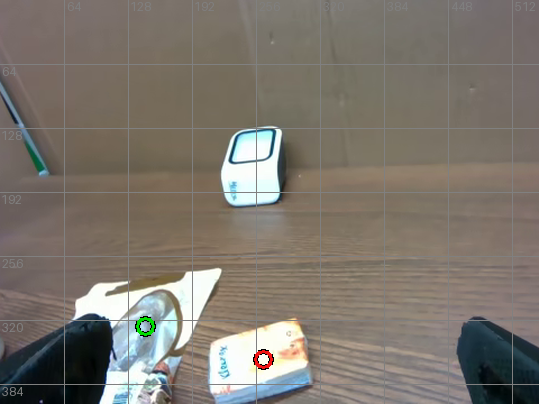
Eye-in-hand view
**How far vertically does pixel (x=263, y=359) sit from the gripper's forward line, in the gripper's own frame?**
15.7 centimeters down in the tool frame.

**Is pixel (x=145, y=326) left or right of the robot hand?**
For pixel (x=145, y=326), it's left.

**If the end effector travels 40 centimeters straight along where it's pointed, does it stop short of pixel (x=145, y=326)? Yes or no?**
No.

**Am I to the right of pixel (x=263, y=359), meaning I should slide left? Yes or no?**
Yes.

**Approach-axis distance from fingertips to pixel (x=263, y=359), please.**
13.2 centimeters ahead.

